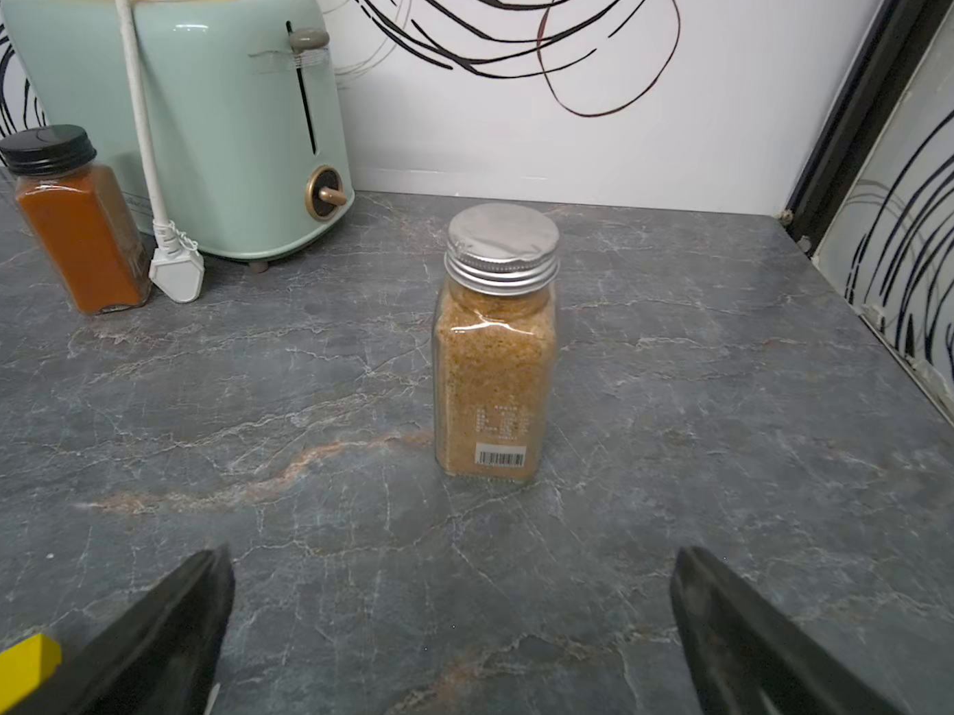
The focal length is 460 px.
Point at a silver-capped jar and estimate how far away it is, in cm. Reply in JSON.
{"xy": [495, 320], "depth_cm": 17.0}
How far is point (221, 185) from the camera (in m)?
0.305
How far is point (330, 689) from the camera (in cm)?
16.3
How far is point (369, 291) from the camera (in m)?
0.338
